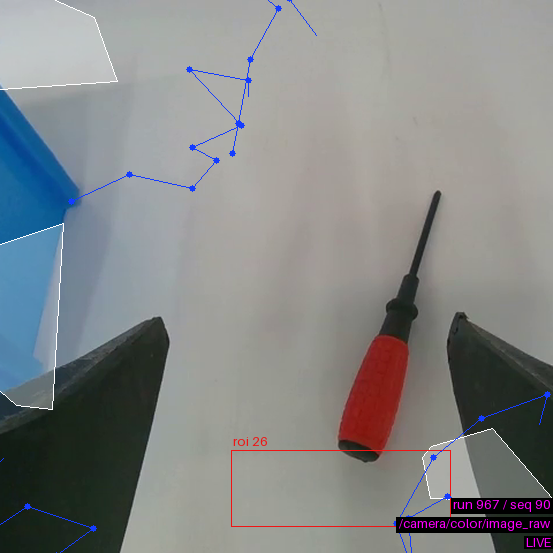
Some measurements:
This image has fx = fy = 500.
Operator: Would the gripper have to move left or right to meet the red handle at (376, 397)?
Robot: Right
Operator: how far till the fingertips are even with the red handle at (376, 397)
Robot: 0.6 inches
